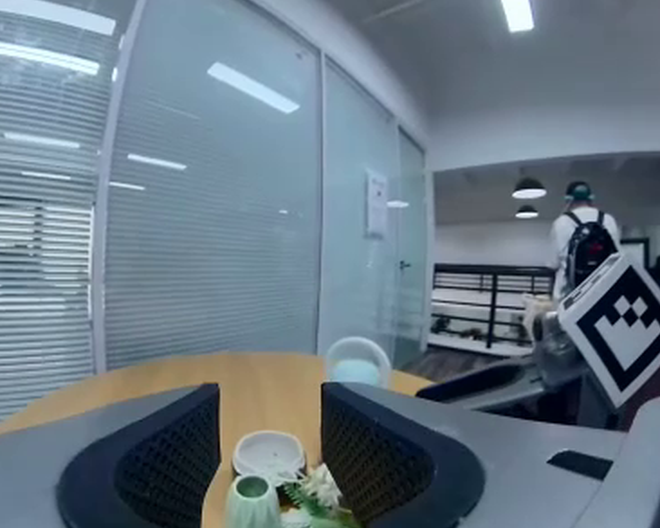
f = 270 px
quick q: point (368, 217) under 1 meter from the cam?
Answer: No.
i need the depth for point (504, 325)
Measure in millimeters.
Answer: About 3085 millimeters from the camera.
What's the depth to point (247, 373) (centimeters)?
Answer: It's 69.5 centimeters away.
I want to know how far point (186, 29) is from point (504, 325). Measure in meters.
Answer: I'd say 3.854 meters.
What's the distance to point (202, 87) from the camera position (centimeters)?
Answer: Somewhere near 85.3 centimeters.
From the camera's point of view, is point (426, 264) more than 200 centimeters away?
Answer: Yes.
